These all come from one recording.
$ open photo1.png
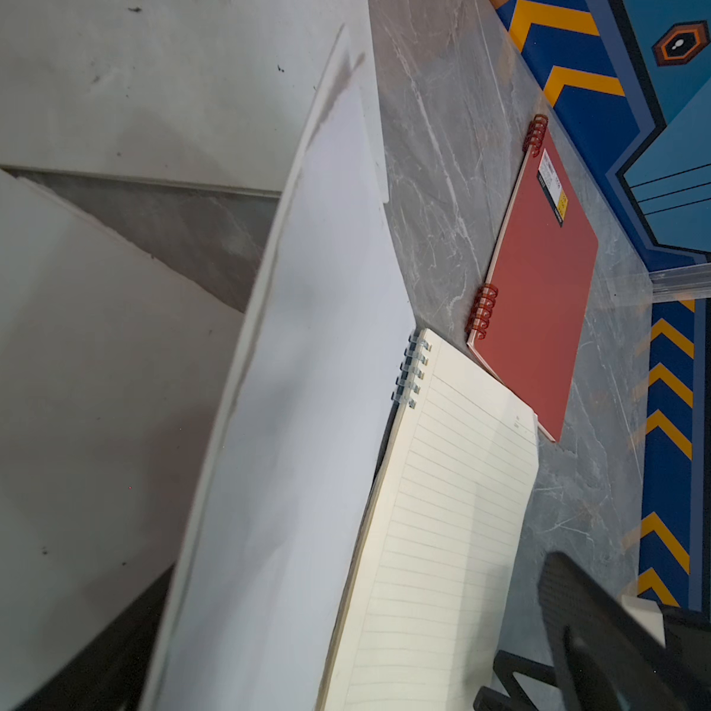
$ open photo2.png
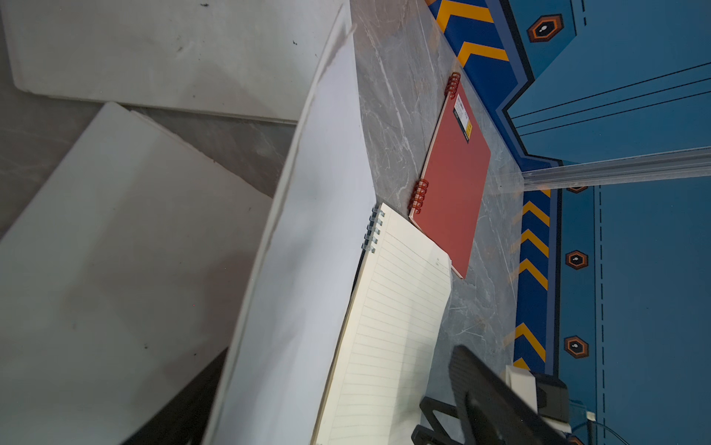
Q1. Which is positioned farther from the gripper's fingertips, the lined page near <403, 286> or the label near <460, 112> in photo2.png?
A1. the label

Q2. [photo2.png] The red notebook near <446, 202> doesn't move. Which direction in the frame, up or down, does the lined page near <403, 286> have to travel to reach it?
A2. up

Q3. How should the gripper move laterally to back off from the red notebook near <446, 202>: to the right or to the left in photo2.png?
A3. left

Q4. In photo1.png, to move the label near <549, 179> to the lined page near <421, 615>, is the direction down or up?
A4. down

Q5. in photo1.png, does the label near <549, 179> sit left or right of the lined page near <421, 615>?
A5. right

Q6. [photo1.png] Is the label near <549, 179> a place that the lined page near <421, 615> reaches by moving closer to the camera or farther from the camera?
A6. farther

